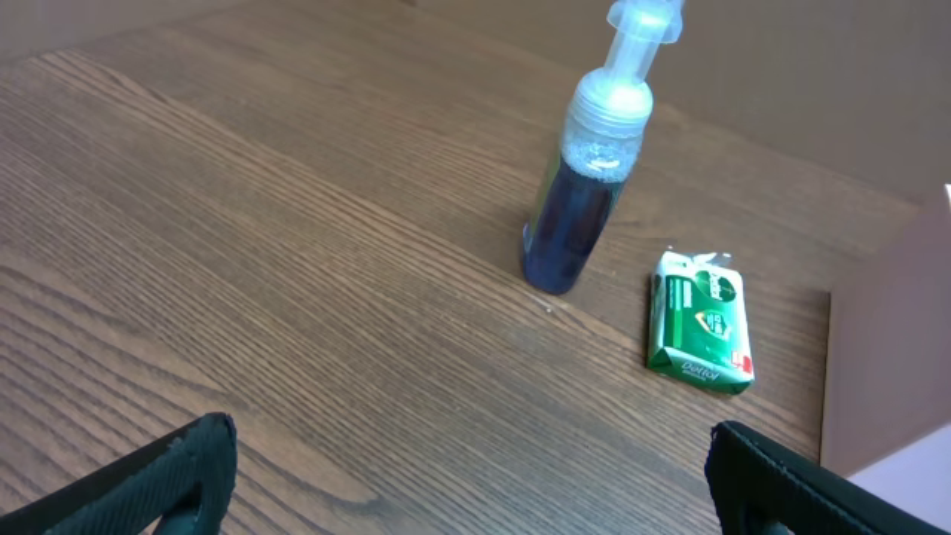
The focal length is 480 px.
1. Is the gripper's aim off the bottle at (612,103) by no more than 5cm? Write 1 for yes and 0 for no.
0
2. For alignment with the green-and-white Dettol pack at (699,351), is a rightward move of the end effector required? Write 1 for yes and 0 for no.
1
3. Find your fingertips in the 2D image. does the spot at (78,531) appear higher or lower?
lower
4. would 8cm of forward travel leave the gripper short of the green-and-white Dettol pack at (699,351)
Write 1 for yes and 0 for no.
1
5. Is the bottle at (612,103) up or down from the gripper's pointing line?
up
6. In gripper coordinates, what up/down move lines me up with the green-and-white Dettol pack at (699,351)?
down: 8.8cm
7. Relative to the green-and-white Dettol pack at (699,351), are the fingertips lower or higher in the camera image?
lower
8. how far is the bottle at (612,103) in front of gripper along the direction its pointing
18.5cm
